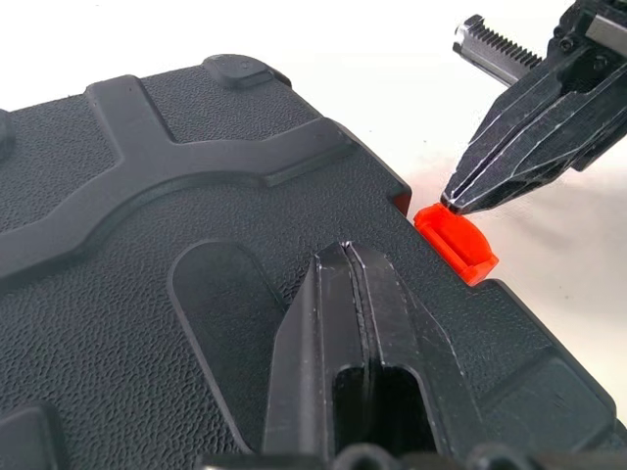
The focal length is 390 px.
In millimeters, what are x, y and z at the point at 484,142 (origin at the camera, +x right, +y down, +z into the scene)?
(55, -31, 124)

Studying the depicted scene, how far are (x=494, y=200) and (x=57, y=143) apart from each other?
0.499ft

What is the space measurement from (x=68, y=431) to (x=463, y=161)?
13.6cm

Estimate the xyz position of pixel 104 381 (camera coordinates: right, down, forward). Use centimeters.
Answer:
(-4.7, 3.3, 8.6)

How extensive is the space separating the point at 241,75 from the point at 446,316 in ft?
0.407

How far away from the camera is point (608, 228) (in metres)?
0.201

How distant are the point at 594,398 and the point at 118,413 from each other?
11.5 cm

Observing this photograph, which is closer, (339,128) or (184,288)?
(184,288)

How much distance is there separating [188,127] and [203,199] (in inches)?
1.53

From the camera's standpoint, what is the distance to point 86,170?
0.418 ft

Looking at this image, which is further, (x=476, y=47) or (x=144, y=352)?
(x=476, y=47)

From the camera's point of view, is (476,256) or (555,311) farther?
(555,311)

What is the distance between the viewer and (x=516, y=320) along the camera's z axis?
108mm

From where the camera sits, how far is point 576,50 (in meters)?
0.120

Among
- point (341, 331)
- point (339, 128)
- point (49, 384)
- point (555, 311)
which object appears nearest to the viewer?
point (341, 331)

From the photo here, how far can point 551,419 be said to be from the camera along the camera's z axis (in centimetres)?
9.6

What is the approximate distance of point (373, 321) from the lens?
64 mm

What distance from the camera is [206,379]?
0.285 feet

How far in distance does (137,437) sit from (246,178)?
0.078 meters

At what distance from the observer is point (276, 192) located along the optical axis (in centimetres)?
12.6

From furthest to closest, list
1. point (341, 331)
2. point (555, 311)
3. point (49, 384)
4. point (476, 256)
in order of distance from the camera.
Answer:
1. point (555, 311)
2. point (476, 256)
3. point (49, 384)
4. point (341, 331)

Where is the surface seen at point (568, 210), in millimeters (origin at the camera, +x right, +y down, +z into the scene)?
(138, -15, 208)

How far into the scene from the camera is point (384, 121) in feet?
0.803
